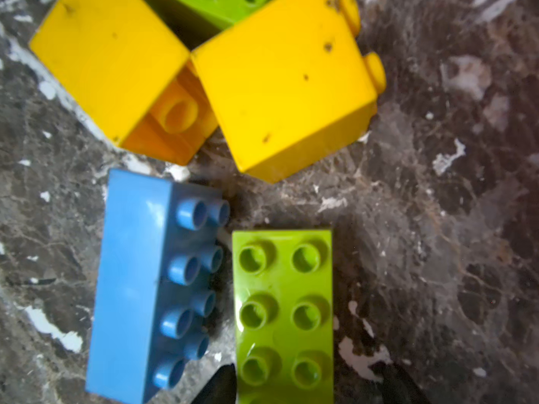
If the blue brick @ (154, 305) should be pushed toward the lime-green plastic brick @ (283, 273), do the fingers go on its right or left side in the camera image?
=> Left
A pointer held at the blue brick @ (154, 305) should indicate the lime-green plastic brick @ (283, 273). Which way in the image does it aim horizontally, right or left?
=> Right
